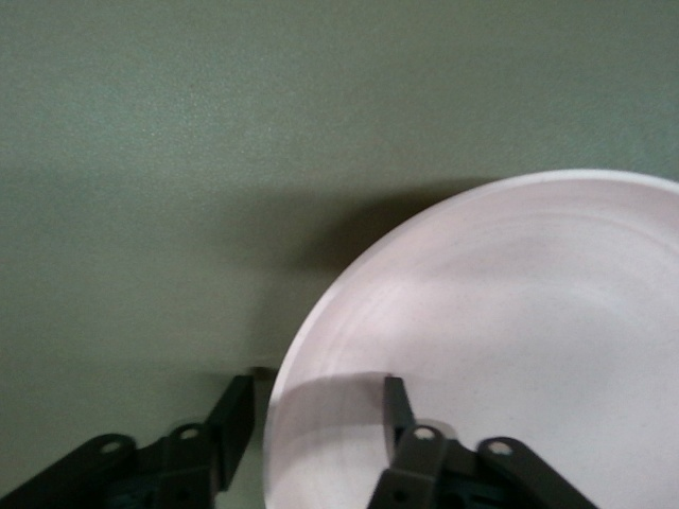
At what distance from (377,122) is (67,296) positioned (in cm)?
12.8

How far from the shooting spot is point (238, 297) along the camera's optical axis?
0.496 ft

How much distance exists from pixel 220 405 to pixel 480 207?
106mm

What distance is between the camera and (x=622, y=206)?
0.129 m

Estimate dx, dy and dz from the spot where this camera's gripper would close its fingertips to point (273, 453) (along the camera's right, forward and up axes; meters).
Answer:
(-0.012, -0.034, 0.000)

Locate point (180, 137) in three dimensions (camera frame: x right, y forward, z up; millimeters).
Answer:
(-56, 140, 42)

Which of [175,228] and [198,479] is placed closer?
[198,479]

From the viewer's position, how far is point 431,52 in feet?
0.452

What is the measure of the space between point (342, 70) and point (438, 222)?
6.1 centimetres

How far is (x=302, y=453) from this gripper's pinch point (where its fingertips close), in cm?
2.4

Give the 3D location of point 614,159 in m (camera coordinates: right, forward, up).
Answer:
(0.097, 0.146, 0.036)

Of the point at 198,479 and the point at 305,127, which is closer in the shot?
the point at 198,479

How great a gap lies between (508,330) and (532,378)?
22mm

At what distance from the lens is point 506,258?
0.142 metres

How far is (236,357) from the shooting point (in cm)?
15.5

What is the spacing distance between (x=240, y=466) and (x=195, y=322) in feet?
0.203

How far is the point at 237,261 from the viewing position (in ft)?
0.488

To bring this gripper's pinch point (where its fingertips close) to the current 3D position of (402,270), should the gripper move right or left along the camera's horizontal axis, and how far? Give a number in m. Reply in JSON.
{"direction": "right", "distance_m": 0.030}

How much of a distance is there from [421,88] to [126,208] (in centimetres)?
11.1

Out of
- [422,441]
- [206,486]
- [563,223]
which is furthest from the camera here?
[563,223]

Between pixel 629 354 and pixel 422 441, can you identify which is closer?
pixel 422 441

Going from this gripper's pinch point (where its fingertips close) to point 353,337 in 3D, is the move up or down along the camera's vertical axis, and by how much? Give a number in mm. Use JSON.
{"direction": "up", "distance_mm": 35}

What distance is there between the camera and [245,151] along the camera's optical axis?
14.2 centimetres

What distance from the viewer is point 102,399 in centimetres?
15.7

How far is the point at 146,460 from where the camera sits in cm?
11.1

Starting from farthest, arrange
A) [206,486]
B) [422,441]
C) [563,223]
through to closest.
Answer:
[563,223] → [422,441] → [206,486]

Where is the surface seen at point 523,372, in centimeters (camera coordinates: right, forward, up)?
(6.7, 15.2, -4.2)
